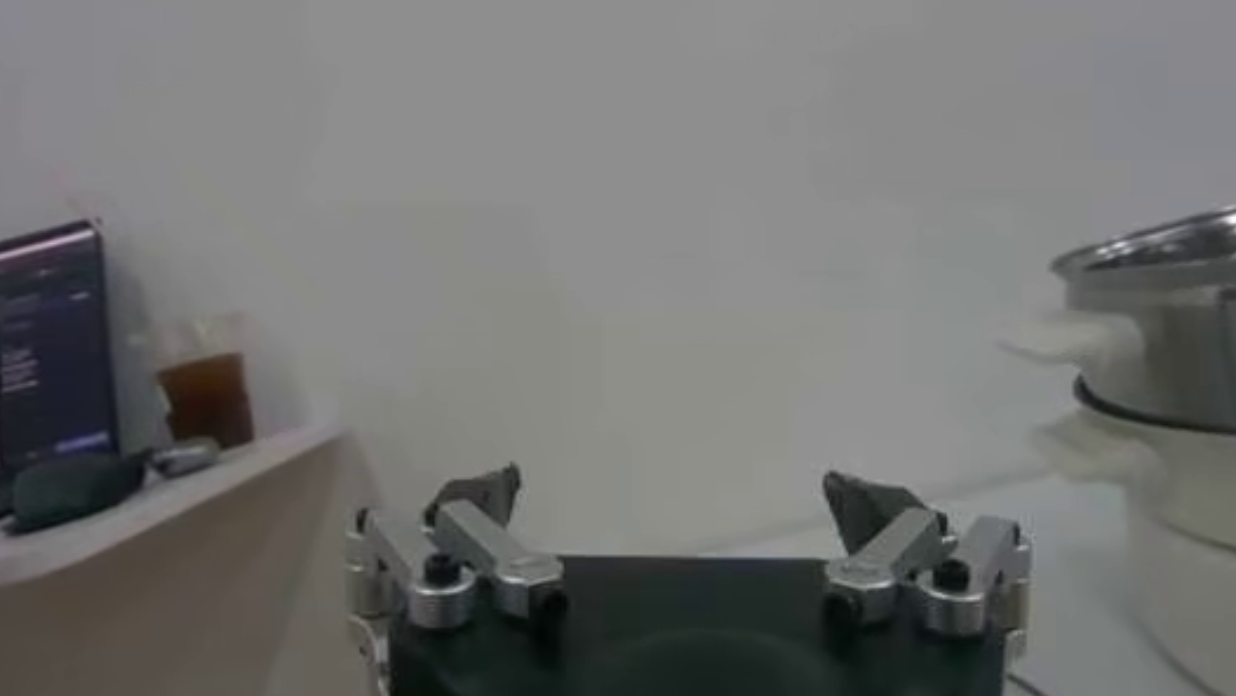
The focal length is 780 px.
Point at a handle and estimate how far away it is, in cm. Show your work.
Location: (1093, 454)
Endpoints: (1040, 429), (1148, 481)
Size in pixels = sqrt((1148 - 1040)^2 + (481 - 429)^2) = 120 px
Real size ≈ 6.4 cm
Distance from the camera = focal length * real size / size in pixels = 780 * 6.4 / 120 = 41.6 cm
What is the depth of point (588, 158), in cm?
74.9
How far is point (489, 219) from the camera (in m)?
0.76
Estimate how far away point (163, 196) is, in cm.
79.3
